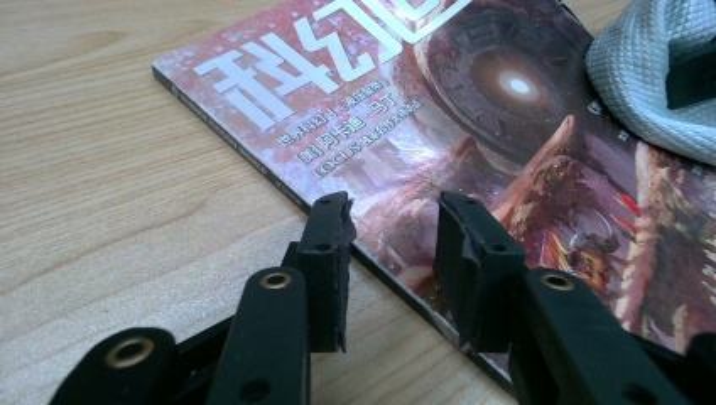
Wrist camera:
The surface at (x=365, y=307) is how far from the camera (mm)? Approx. 103 millimeters.
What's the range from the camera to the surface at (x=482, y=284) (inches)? Approx. 2.8 inches.
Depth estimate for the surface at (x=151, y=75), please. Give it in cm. Approx. 13.9 centimeters.
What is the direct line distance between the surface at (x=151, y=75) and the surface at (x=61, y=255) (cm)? Approx. 7.7 centimeters.
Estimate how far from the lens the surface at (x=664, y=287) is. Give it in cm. Approx. 11.8 centimeters.
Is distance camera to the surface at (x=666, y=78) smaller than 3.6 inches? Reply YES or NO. NO.
